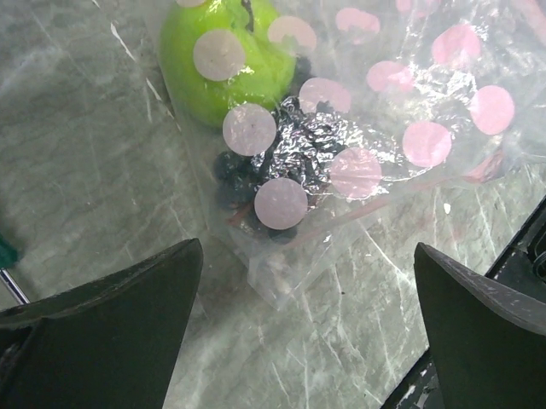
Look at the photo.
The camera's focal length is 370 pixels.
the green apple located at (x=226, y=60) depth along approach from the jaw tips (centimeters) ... 9.0
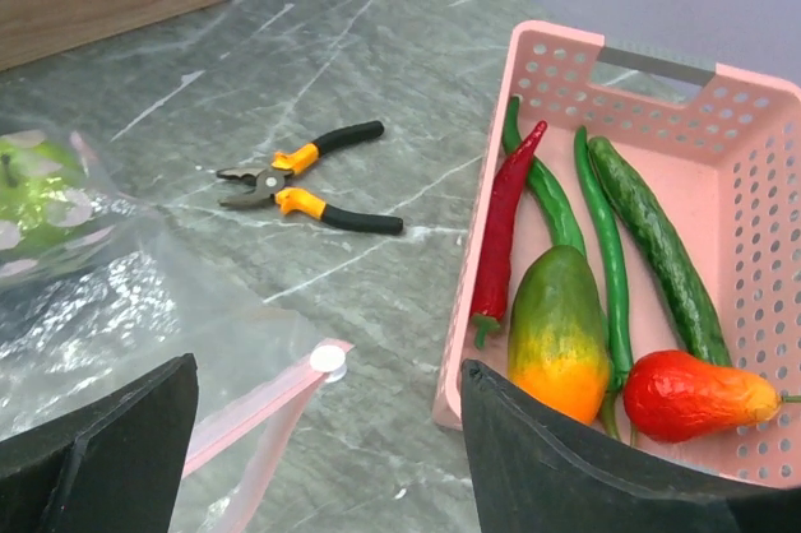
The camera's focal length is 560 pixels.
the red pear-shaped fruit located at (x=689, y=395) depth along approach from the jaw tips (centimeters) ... 8.7
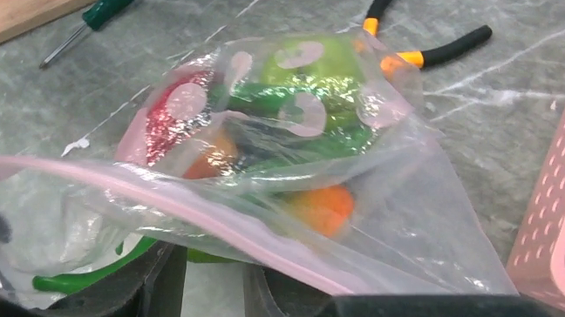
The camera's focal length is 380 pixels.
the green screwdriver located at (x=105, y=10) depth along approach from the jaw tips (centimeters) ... 33.4
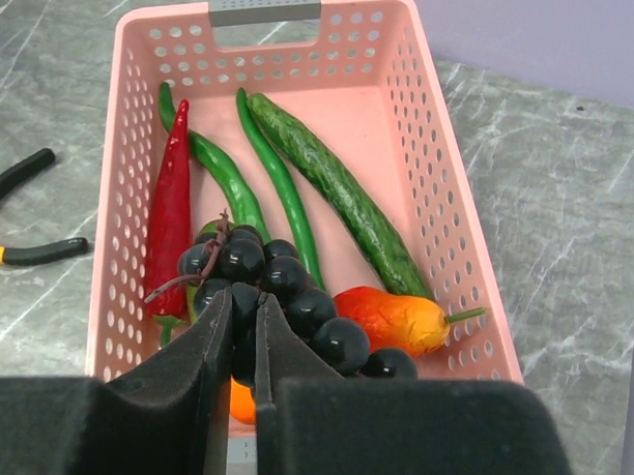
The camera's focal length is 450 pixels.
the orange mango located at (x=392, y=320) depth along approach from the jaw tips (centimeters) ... 4.2
